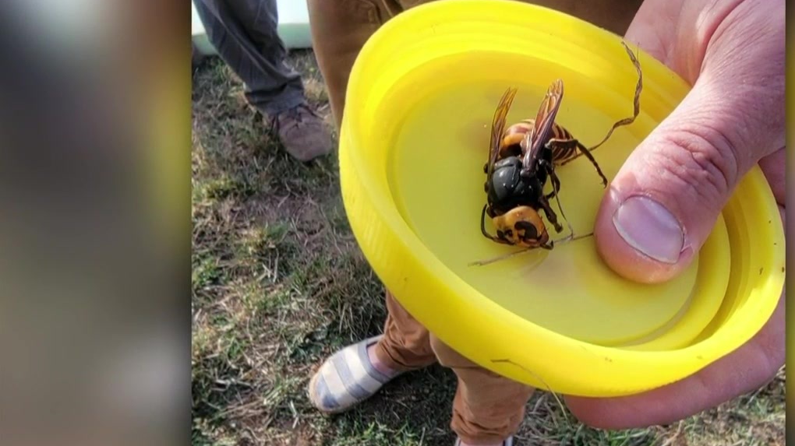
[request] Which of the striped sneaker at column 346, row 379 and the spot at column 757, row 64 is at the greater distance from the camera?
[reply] The striped sneaker at column 346, row 379
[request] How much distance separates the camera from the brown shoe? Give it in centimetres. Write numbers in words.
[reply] Two hundred twenty centimetres
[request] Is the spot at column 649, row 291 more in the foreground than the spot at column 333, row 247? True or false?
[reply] True
